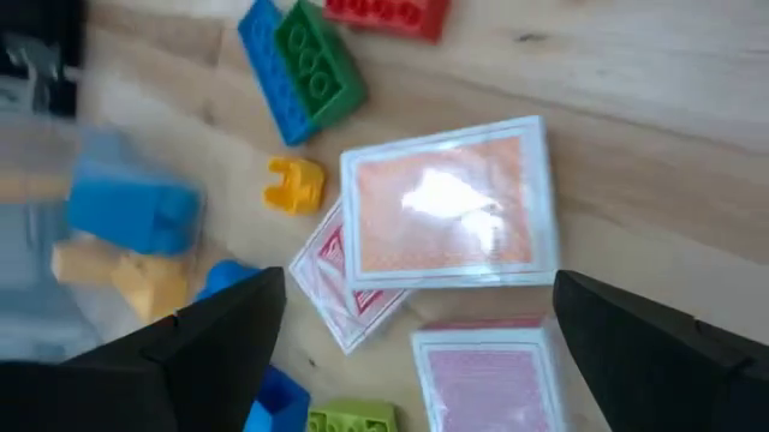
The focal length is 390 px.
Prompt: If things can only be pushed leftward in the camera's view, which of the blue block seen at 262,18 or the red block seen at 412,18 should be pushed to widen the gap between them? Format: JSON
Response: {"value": "the blue block"}

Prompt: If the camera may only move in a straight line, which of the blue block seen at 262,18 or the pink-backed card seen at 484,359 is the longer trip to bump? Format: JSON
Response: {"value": "the blue block"}

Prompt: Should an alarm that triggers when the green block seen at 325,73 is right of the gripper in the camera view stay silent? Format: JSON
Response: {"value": "yes"}

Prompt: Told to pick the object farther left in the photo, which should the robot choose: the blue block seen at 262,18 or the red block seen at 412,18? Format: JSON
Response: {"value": "the blue block"}

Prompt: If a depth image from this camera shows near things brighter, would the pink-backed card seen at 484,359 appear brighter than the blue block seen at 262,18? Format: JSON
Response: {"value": "yes"}

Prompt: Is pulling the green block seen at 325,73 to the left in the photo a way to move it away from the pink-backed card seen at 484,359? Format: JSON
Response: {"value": "yes"}

